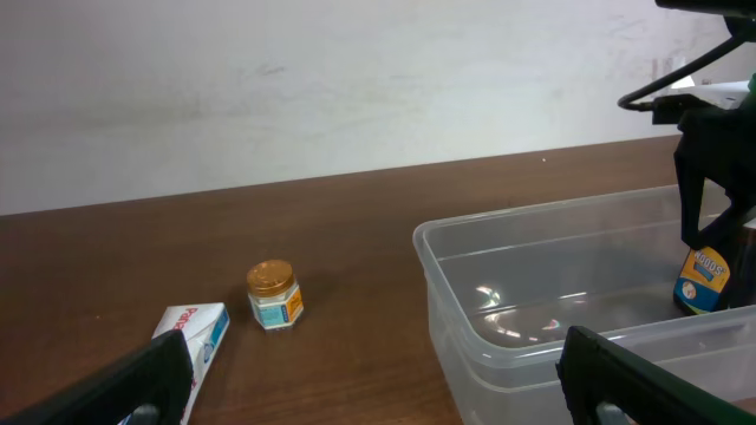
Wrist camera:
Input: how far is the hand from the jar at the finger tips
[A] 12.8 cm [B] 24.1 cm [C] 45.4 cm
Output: B
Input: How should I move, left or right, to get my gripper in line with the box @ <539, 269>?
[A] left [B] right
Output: B
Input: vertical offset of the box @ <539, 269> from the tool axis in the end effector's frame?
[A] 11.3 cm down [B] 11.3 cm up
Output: A
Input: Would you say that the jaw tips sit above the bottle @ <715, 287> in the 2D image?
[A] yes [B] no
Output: B
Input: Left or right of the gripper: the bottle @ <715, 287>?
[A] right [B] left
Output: A
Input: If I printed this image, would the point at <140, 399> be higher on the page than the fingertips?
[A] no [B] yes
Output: A
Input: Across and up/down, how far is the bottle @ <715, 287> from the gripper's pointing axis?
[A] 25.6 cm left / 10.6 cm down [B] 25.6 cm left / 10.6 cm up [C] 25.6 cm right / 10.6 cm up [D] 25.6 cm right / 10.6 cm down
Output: D
